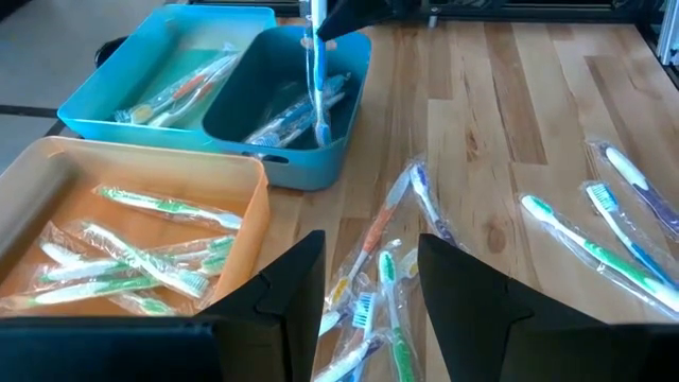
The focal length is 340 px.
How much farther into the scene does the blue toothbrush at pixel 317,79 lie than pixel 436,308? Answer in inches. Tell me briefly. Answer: Something like 9.4 in.
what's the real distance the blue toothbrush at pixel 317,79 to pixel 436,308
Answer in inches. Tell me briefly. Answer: Straight line: 11.1 in.
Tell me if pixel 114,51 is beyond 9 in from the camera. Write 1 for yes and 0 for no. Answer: 1
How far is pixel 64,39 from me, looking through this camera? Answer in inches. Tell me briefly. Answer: I'd estimate 92.5 in.
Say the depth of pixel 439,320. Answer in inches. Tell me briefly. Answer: Pixel 439,320 sits about 3.5 in away.
